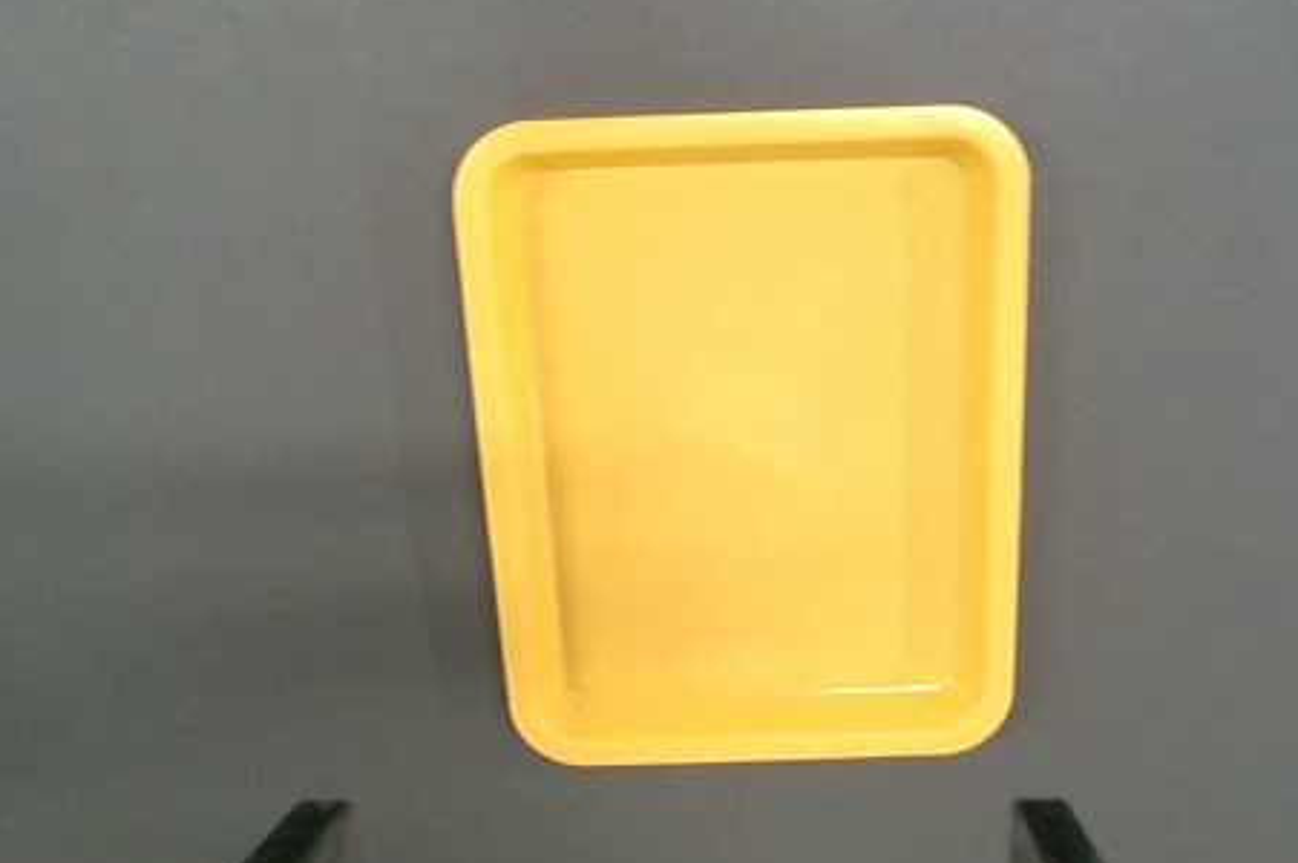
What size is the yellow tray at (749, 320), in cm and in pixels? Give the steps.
Real size ≈ 33.0 cm
Opposite edges: (739, 116), (760, 757)
Apparent size = √((760 - 739)² + (757 - 116)²) = 641 px
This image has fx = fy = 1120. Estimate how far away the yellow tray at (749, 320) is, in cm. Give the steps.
Depth = focal length · real size / apparent size = 1120 · 33.0 / 641 = 57.7 cm
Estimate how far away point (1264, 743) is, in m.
0.622
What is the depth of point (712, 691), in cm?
61.5
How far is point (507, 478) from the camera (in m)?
0.555
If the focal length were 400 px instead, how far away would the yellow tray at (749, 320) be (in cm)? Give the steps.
Depth = focal length · real size / apparent size = 400 · 33.0 / 641 = 20.6 cm
